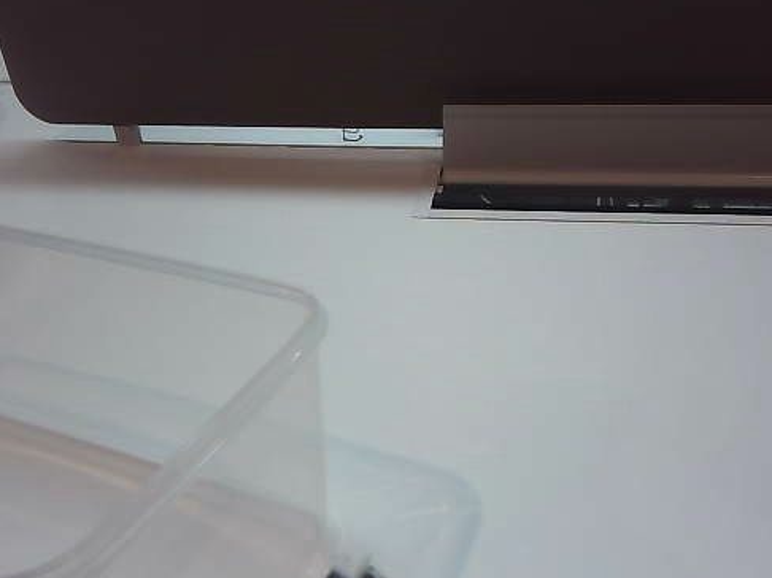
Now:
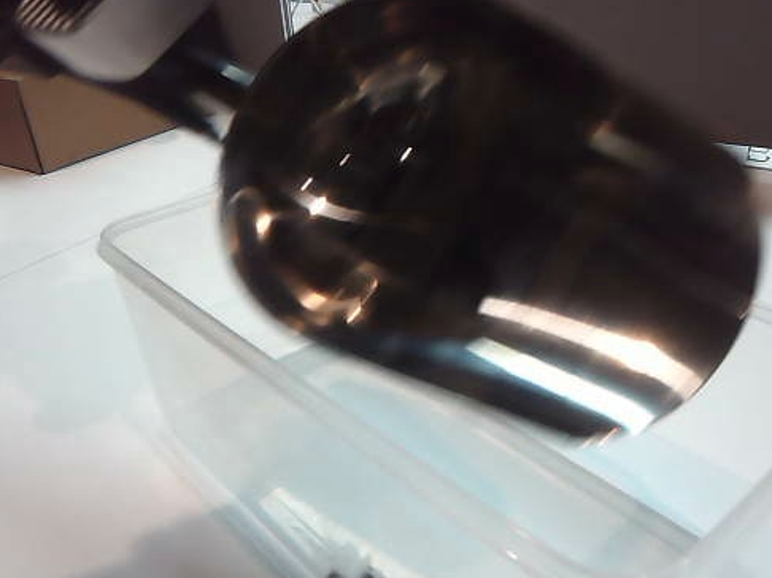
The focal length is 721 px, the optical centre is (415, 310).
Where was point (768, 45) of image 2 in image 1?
[326, 32]
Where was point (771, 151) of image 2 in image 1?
[361, 130]
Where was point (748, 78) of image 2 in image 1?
[319, 64]
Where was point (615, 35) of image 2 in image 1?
[189, 30]
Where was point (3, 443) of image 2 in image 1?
out of view
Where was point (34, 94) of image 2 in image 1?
out of view
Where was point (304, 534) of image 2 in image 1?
out of view
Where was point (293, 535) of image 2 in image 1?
out of view
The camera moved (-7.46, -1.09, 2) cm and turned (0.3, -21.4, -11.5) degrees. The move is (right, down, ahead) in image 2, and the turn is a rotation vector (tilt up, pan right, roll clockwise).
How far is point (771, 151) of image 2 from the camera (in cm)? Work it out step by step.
Same point in image 1: (361, 130)
Lens distortion: small
With the camera's turn undone = (361, 130) rotated by (-0.3, 21.4, 11.5) degrees = (675, 145)
Parallax in x = 675 − 771 = -96 px
Pixels from centre = 675 − 415 = 260 px
Depth = (focal length × move right − pixels from centre × move ahead) / parallax = (721 × (-7.46) − 260 × 2) / (-96) = (-5378.66 − 520) / (-96) = -5898.66 / (-96) = 61.4 cm
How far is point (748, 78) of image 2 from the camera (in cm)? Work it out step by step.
Same point in image 1: (319, 64)
Lens distortion: small
With the camera's turn undone = (319, 64) rotated by (-0.3, 21.4, 11.5) degrees = (644, 73)
Parallax in x = 644 − 748 = -104 px
Pixels from centre = 644 − 415 = 229 px
Depth = (focal length × move right − pixels from centre × move ahead) / parallax = (721 × (-7.46) − 229 × 2) / (-104) = (-5378.66 − 458) / (-104) = -5836.66 / (-104) = 56.1 cm
